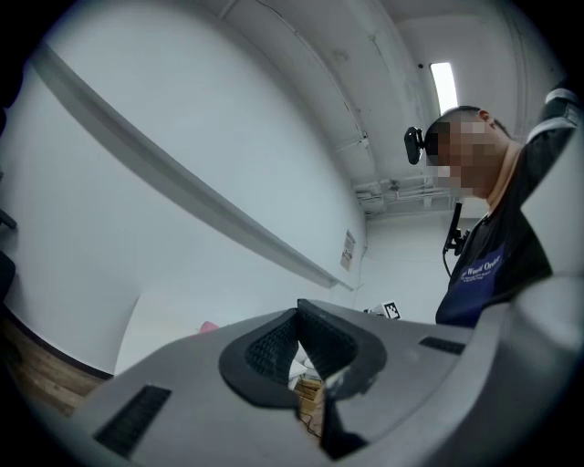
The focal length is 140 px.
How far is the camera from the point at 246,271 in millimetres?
1024

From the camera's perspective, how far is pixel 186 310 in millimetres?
677

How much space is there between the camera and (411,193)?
6.499 feet

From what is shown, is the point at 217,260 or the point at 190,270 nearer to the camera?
the point at 190,270

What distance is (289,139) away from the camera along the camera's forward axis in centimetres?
117.3

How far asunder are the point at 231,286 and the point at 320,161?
1610 millimetres

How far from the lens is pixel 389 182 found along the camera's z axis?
1775mm

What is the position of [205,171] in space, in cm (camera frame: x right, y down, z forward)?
(-49.9, -33.6, 66.2)

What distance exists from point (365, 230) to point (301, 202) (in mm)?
2123

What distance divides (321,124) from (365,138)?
0.624 metres

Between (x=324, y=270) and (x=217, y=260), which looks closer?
(x=217, y=260)

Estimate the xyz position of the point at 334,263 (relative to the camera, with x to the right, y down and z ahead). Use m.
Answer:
(0.512, 0.407, 1.714)

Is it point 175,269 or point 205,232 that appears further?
point 205,232

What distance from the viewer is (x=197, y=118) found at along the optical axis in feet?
1.923

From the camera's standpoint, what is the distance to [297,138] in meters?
1.253

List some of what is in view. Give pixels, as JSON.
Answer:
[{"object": "bottle", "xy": [209, 327]}]

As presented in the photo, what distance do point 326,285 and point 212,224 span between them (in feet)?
5.481

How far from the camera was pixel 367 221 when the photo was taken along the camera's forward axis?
290.6cm
